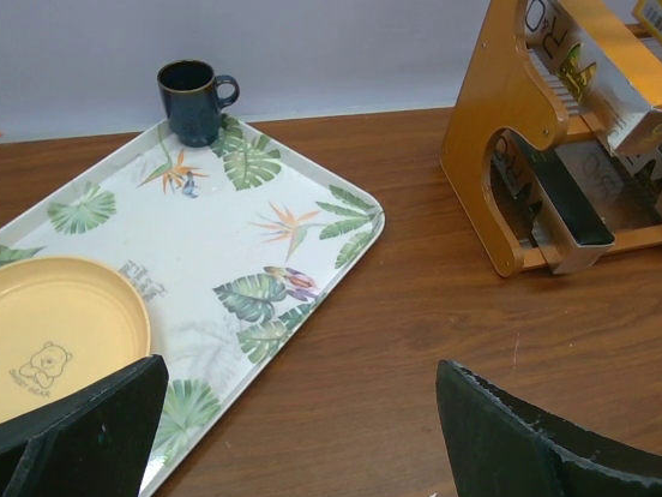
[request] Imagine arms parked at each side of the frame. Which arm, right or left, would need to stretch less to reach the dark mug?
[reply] Left.
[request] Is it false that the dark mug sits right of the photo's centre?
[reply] Yes.
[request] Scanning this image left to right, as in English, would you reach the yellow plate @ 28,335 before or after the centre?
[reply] Before.
